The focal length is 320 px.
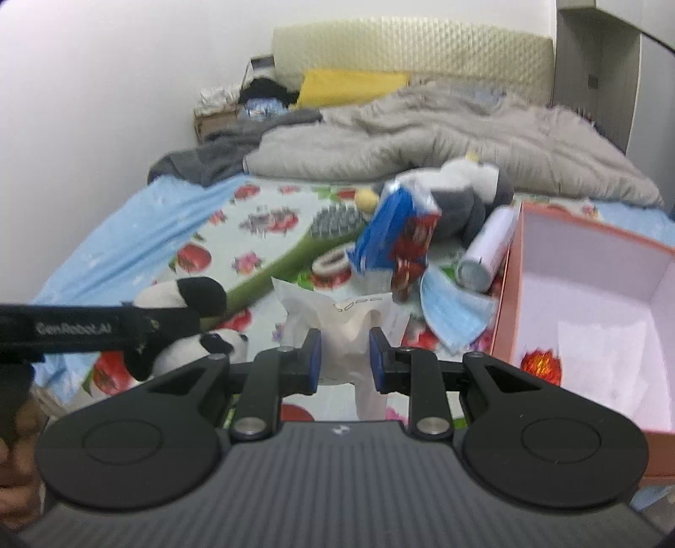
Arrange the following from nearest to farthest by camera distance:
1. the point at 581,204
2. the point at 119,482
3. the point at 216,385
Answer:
the point at 119,482 < the point at 216,385 < the point at 581,204

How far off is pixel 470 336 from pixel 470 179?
302mm

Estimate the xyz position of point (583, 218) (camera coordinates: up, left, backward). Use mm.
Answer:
(66, -360, -363)

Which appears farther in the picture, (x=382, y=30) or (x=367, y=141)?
(x=382, y=30)

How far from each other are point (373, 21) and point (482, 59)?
702 millimetres

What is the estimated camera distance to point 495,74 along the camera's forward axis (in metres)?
1.497

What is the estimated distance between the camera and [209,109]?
1675mm

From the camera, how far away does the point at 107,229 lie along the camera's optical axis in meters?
0.675

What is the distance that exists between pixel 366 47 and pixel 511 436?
6.751 ft

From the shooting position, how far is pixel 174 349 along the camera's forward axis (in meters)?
0.148

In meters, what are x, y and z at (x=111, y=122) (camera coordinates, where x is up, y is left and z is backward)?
(0.671, 1.102, -1.086)

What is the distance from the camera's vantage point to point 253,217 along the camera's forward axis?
63.4 cm

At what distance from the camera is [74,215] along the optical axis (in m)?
0.998

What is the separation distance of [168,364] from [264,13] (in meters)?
2.287

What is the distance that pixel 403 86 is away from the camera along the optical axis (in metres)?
1.571

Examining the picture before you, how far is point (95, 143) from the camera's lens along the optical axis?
3.386 ft

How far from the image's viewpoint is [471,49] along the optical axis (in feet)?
4.756

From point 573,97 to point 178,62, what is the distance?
8.262 ft

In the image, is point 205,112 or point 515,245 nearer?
point 515,245

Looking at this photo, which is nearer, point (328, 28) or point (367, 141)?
point (367, 141)

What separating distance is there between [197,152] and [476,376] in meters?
1.077

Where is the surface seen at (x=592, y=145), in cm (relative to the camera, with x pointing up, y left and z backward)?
(41.7, -89.0, -78.7)

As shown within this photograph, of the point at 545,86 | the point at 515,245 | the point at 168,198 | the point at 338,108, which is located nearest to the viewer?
the point at 515,245
